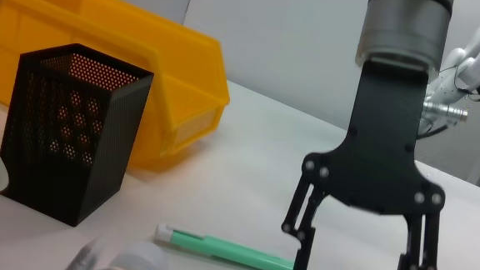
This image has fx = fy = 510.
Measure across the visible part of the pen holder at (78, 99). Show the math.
Physical size ≈ 13.1 cm
Edge pixels: (43, 212), (92, 49)
Apparent size = √((92 - 43)² + (212 - 49)²) = 170 px
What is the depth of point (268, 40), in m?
0.897
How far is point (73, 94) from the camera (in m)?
0.350
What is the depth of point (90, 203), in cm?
38.3
